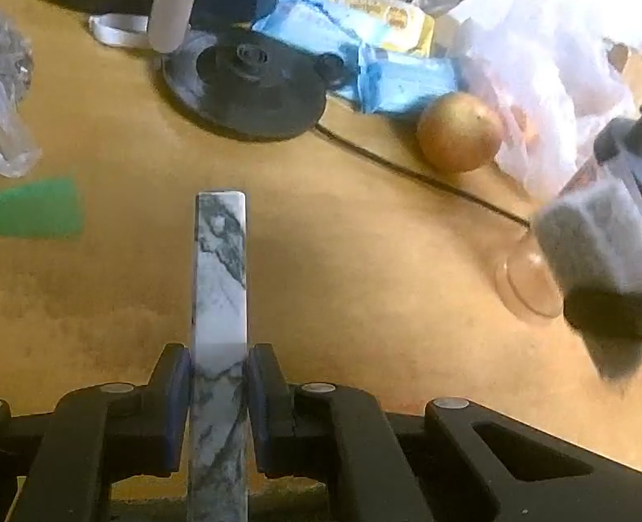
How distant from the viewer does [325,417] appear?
3.82 inches

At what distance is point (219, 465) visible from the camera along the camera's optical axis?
0.117 meters

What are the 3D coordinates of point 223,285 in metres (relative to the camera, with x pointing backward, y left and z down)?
(-0.133, 0.021, 0.006)

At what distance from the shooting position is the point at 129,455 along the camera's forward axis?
0.088 m

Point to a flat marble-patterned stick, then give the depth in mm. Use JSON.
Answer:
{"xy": [221, 297], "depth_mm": 132}

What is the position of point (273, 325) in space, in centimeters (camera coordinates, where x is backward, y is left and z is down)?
(-35.4, 2.8, 3.7)

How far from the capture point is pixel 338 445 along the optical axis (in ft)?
0.272

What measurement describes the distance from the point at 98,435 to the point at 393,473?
0.136ft

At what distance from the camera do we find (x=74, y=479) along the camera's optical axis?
0.068m

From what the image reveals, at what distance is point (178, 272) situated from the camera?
34.6cm

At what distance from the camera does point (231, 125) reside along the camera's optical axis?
412 millimetres

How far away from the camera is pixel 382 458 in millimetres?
80

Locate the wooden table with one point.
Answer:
(78,297)
